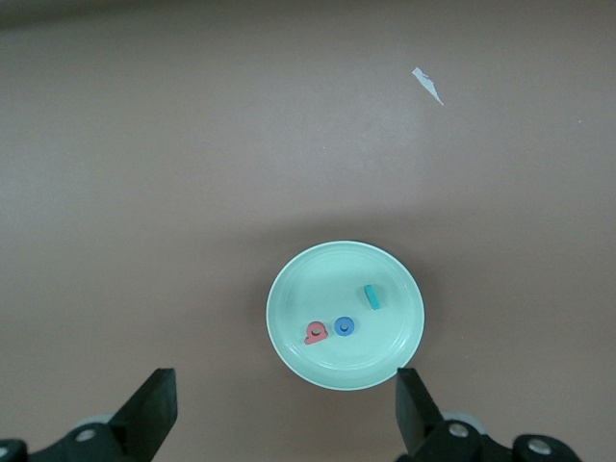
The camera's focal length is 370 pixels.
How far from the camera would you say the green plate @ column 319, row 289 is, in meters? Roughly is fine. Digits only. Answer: 0.49
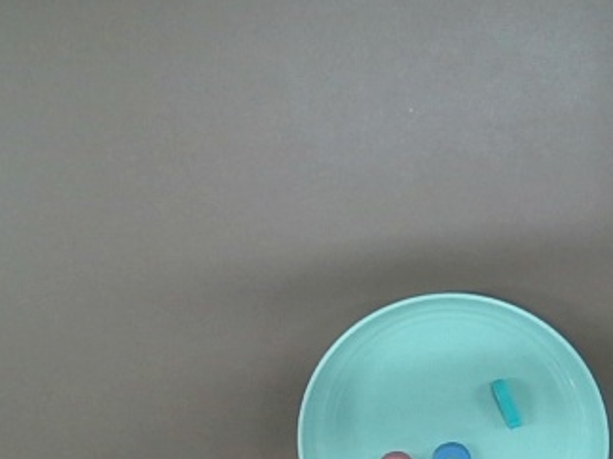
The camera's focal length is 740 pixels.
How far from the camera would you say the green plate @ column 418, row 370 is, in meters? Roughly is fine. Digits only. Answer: 0.47
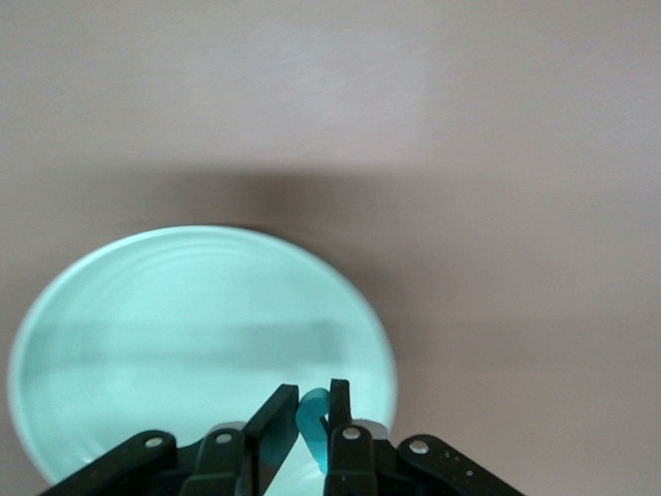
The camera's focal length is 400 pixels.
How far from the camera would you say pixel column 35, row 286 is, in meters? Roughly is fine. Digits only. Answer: 0.22
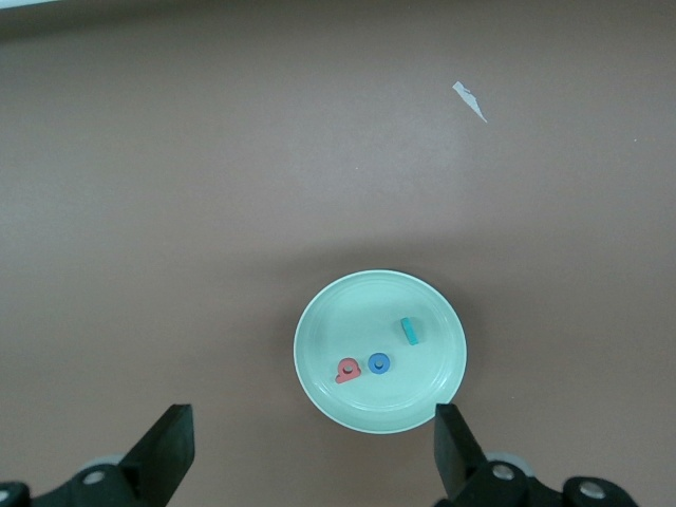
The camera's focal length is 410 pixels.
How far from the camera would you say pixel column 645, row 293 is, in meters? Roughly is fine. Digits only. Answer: 0.46
